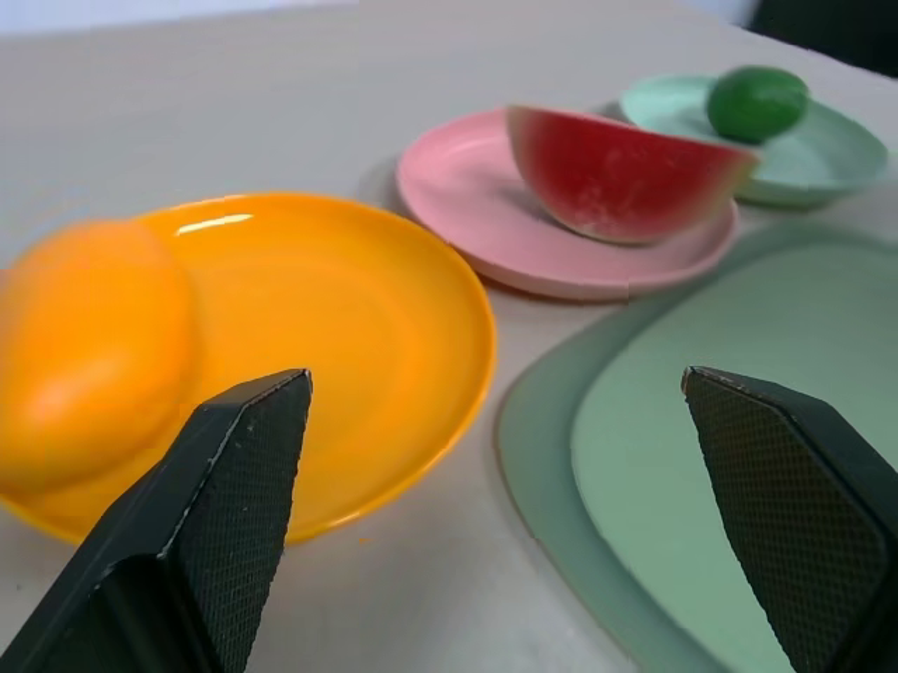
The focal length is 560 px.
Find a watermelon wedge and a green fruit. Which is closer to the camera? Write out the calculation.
Watermelon wedge: pixel (622, 182), depth ≈ 28.7 cm
Green fruit: pixel (755, 101), depth ≈ 40.3 cm
Depths: 28.7 < 40.3
Answer: watermelon wedge
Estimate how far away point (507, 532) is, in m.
0.18
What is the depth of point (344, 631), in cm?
15.9
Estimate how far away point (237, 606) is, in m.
0.07
